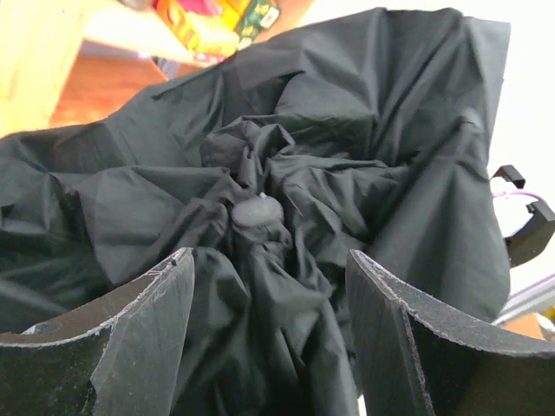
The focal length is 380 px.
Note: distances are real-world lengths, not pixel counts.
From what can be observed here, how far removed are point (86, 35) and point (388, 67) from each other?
1.353 feet

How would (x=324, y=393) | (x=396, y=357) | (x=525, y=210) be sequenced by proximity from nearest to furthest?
(x=396, y=357)
(x=324, y=393)
(x=525, y=210)

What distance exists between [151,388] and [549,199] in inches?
27.18

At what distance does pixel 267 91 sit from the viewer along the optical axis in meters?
0.268

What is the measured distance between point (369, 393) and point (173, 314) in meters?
0.063

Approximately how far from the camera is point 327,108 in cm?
24.1

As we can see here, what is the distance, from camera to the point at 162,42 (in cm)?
59.0

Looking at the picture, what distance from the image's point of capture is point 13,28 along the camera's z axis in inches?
22.06

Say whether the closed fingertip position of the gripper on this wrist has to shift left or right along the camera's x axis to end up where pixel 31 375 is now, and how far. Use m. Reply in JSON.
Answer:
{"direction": "left", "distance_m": 0.029}

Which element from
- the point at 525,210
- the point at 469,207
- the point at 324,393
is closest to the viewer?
the point at 324,393

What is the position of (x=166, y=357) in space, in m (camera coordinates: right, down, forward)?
(-0.032, 0.044, 0.108)

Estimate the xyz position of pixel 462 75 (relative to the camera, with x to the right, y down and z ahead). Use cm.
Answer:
(12.1, -8.7, 24.6)

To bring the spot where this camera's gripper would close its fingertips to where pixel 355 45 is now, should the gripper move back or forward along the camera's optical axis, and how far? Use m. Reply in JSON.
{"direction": "forward", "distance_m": 0.118}

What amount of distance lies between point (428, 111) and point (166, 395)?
23.0 centimetres

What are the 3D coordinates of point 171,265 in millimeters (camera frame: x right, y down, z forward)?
(-34, 19, 120)

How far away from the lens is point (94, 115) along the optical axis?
705 millimetres

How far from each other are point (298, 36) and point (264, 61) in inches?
1.39

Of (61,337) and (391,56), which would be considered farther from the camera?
(391,56)

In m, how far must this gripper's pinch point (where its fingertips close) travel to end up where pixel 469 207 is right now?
0.125

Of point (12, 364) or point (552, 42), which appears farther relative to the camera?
point (552, 42)

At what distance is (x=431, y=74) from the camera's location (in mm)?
249

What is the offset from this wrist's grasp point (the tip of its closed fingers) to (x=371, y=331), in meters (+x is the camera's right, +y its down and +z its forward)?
(0.031, 0.017, -0.040)

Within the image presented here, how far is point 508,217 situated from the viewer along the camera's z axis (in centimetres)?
45.0

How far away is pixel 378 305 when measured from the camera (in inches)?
4.06

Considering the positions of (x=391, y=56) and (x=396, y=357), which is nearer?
(x=396, y=357)

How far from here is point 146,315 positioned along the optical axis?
0.089 metres

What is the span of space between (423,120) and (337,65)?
69 mm
